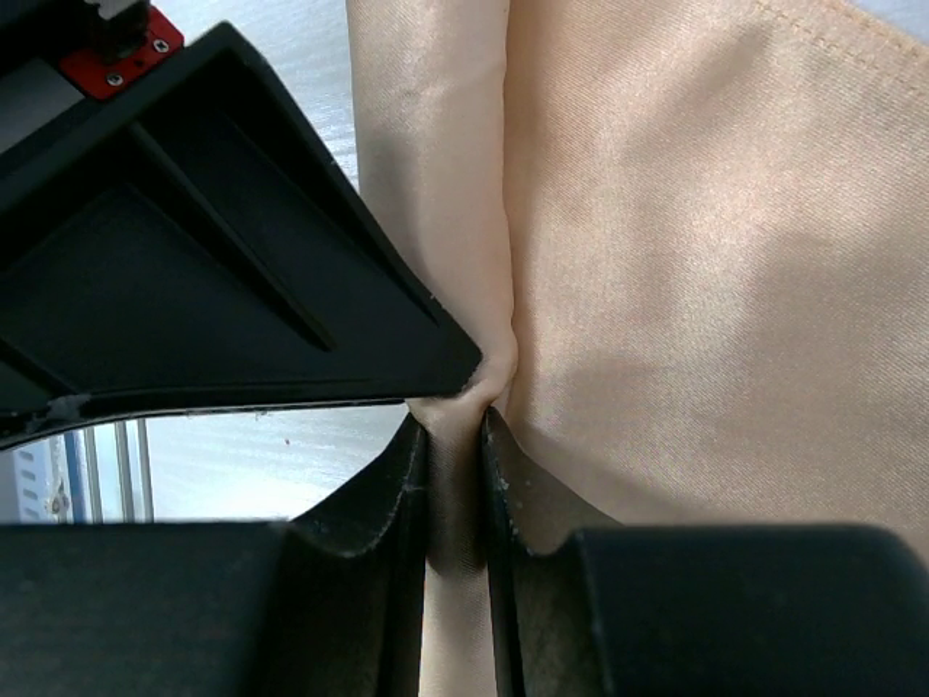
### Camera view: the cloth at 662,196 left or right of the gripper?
Right.

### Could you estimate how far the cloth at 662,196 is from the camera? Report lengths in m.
0.125 m.

